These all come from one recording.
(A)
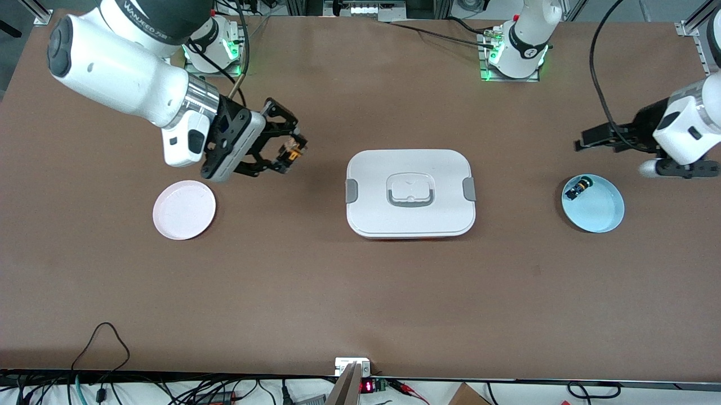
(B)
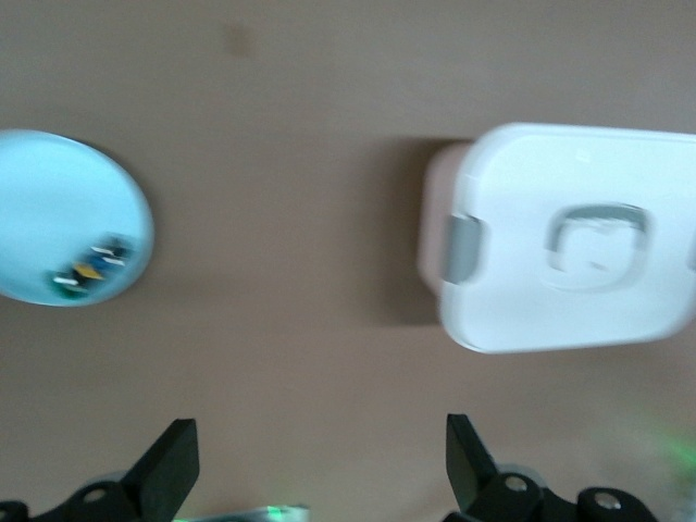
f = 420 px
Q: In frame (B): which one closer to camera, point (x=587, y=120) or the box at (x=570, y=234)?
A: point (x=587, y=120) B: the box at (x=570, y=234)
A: B
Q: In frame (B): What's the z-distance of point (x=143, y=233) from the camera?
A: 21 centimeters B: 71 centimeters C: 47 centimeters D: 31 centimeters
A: C
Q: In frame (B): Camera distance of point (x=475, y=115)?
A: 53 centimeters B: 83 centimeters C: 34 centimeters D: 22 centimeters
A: A
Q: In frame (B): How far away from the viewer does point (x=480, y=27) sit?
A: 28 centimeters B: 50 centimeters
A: B
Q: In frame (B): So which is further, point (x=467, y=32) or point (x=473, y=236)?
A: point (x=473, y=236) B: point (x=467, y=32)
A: B
